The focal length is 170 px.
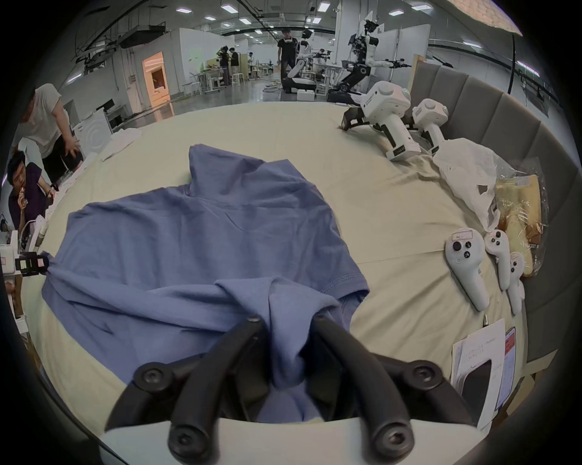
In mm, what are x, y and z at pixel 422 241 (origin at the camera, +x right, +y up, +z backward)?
(193, -13, -207)

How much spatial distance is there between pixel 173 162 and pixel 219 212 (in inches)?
9.36

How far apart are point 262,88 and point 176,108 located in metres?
2.24

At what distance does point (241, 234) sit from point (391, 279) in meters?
0.19

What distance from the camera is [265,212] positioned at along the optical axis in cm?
22.5

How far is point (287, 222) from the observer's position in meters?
0.22

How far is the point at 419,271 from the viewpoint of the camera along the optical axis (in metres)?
0.18

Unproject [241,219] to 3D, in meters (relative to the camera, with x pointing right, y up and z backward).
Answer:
(-0.064, 0.017, -0.216)

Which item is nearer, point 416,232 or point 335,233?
point 335,233

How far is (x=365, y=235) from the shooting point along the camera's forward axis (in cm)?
21.0

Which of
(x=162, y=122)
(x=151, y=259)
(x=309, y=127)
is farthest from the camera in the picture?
(x=162, y=122)

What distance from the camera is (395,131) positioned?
1.039 ft

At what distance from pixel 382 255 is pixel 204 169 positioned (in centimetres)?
27.7

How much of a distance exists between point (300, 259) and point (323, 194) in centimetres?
11.7

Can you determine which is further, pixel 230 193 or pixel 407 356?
pixel 230 193

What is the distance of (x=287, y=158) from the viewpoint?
0.31m

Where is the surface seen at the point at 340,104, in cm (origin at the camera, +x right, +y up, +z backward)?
(22.9, 60.0, -63.6)

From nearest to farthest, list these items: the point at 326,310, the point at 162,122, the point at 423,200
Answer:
the point at 326,310 → the point at 423,200 → the point at 162,122

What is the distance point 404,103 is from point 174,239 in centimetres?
54.3

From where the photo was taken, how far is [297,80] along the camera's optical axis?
8.395ft

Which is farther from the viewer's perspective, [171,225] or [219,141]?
[219,141]

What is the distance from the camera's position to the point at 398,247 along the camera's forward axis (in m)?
0.20

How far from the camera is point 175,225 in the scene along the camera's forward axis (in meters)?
0.21
